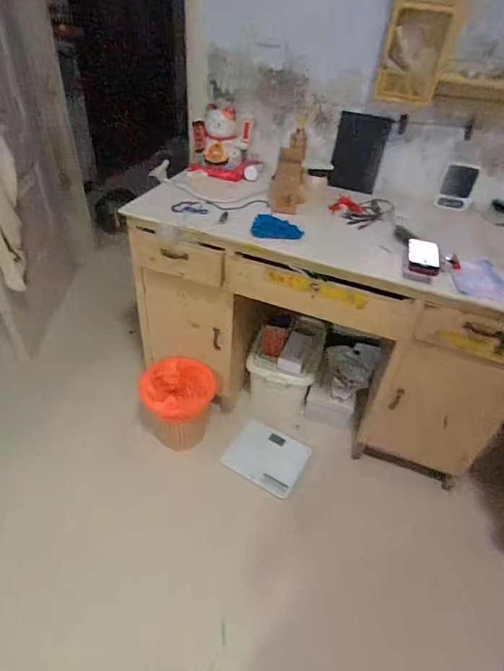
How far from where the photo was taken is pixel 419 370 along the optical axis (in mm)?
1311

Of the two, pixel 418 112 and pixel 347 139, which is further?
pixel 347 139

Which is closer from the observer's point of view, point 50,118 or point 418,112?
point 418,112

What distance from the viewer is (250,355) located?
1.715m

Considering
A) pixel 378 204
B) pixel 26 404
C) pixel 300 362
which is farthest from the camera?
pixel 26 404

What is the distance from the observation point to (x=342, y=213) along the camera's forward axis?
4.789 feet

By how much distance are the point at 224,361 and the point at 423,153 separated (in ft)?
3.548

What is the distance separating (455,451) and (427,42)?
134.0 centimetres

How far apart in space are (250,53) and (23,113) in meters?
1.058

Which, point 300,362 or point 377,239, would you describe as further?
point 300,362

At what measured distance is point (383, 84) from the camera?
1.464m

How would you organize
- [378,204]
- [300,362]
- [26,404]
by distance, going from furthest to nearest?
[26,404]
[300,362]
[378,204]

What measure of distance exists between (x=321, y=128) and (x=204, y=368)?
1075 mm

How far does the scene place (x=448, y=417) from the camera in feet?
4.487

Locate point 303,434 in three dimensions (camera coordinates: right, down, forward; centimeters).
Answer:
(22.8, 43.8, 181.9)

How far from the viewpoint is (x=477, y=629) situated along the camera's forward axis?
4.683ft

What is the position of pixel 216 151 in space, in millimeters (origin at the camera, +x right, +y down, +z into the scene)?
(-141, -742, 1657)

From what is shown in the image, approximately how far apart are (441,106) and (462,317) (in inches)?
31.24

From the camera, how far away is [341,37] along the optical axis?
4.761 ft

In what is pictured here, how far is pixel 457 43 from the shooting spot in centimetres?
126.7

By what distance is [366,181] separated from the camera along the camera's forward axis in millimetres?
1700

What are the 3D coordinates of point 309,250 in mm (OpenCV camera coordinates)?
(190, -281, 1367)

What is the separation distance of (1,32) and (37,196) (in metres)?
0.656
